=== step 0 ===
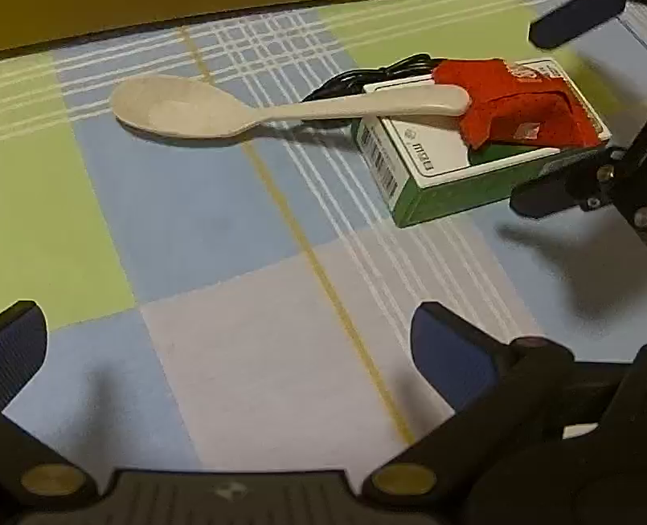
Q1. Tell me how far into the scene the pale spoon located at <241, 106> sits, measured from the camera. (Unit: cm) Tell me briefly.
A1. Roughly 25.3 cm from the viewpoint.

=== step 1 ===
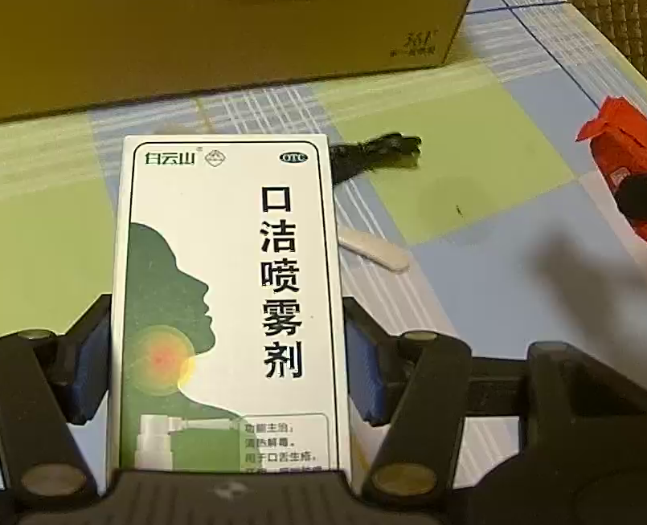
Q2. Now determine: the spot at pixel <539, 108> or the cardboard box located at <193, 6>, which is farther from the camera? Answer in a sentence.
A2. That's the spot at pixel <539, 108>.

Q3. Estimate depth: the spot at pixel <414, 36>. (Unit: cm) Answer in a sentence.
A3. It's about 37.4 cm away.

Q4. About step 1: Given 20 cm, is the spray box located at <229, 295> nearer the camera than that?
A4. yes

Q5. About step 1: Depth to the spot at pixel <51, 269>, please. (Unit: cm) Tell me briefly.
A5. About 28.0 cm.

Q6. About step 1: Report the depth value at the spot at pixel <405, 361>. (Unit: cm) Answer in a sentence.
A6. That's 10.8 cm.

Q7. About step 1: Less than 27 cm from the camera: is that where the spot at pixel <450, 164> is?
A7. no

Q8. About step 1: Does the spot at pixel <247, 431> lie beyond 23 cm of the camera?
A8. no

